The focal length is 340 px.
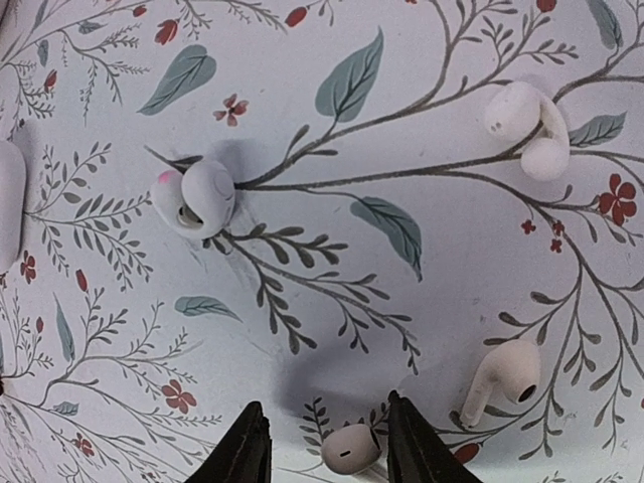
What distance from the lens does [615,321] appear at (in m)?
0.079

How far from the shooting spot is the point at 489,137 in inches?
3.37

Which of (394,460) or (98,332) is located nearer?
(394,460)

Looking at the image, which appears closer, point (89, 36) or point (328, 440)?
point (328, 440)

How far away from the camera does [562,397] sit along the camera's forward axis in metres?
0.083

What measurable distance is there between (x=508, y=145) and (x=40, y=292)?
0.199m

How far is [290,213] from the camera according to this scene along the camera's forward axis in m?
0.098

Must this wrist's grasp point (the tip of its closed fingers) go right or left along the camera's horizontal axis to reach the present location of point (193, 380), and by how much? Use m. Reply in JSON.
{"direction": "left", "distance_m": 0.047}

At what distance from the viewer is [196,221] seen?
4.01 inches

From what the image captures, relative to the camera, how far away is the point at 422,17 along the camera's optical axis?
3.43 inches

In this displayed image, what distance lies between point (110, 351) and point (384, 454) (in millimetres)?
111

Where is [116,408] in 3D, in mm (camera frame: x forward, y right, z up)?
(117, -89, -73)

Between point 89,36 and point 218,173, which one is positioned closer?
point 218,173

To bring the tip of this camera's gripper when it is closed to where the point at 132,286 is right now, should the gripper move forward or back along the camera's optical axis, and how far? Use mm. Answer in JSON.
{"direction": "forward", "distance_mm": 18}

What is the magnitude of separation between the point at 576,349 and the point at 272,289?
0.316ft

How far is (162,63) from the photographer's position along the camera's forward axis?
0.105 m

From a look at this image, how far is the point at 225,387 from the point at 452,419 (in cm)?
7.4

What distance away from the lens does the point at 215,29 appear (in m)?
0.101

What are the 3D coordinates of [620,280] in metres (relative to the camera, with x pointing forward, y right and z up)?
(0.078, 0.092, -0.013)

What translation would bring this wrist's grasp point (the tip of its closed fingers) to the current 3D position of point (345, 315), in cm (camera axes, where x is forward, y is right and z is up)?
(0.2, 0.5, 3.1)

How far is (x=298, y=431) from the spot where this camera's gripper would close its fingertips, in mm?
16

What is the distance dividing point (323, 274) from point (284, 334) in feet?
0.073

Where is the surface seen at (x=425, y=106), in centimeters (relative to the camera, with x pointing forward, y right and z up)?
(8.9, 2.9, 3.7)

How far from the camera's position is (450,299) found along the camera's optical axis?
3.54 inches

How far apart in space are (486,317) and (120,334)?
128mm
